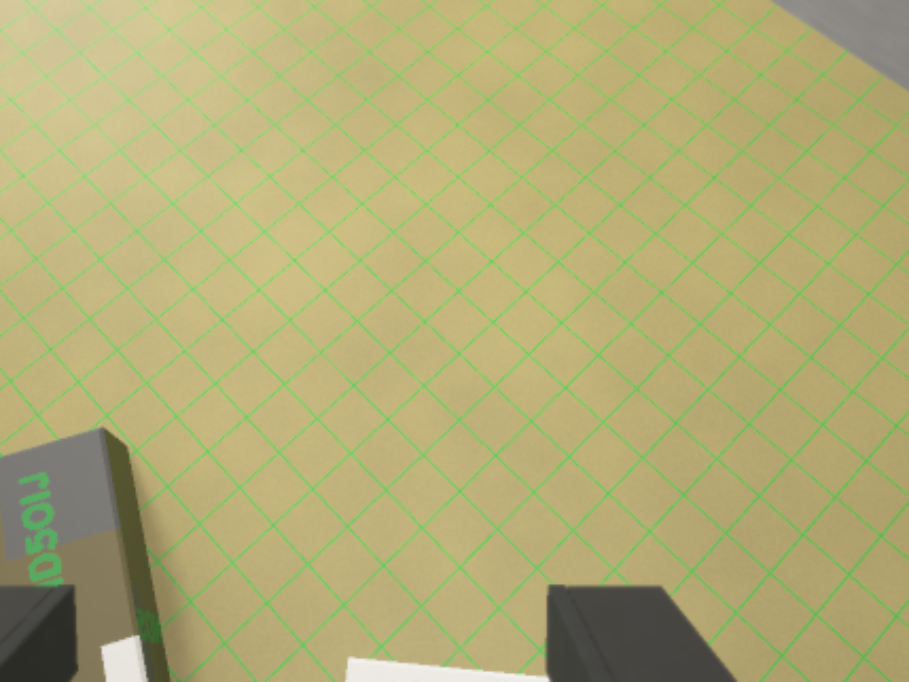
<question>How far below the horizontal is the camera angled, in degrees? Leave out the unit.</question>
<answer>68</answer>
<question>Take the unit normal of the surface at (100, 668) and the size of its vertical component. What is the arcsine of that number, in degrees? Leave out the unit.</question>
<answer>90</answer>
